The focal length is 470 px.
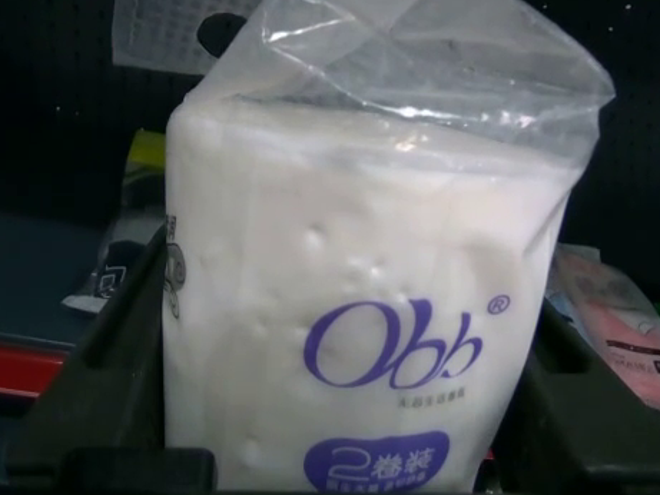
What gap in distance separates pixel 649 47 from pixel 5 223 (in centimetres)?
66.3

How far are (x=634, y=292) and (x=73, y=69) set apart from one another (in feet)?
2.26

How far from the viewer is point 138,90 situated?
1.621 feet

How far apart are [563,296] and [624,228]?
24.7cm

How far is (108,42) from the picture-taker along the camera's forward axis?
0.46m

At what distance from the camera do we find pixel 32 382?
335mm

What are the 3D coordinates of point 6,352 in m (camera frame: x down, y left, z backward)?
(0.081, 0.248, -0.330)

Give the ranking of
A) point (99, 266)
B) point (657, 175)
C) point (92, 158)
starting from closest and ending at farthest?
point (99, 266) < point (92, 158) < point (657, 175)

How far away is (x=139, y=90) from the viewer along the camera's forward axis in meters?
0.49

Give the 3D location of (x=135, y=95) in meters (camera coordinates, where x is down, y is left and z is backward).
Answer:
(-0.170, 0.218, -0.497)

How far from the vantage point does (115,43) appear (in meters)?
0.46

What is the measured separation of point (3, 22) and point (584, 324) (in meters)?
0.67

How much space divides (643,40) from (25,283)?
643 millimetres

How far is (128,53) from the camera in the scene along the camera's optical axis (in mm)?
467

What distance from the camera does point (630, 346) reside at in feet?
1.70

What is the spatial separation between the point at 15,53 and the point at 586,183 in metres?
0.69

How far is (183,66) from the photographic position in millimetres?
482

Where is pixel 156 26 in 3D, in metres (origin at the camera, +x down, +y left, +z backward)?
(-0.224, 0.175, -0.452)

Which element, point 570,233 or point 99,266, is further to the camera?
point 570,233

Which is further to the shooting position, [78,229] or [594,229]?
[594,229]

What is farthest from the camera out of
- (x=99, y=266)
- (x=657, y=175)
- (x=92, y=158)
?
(x=657, y=175)

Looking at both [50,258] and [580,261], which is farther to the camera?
[580,261]

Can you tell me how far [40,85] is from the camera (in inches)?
18.76
